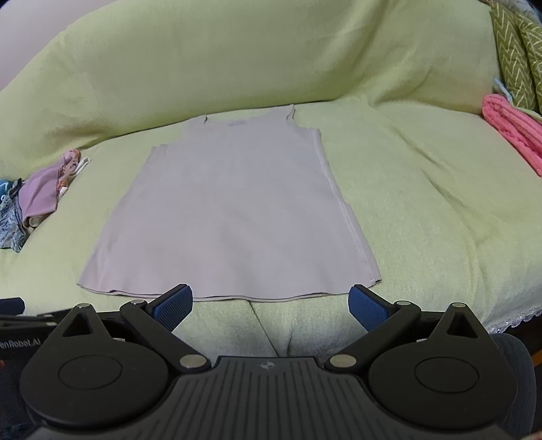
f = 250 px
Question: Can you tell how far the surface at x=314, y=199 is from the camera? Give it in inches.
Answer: 13.0 in

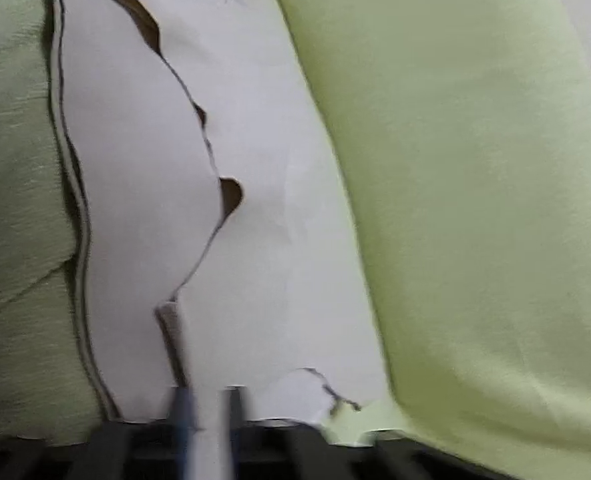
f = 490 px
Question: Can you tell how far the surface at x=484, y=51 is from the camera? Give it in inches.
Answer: 22.0 in

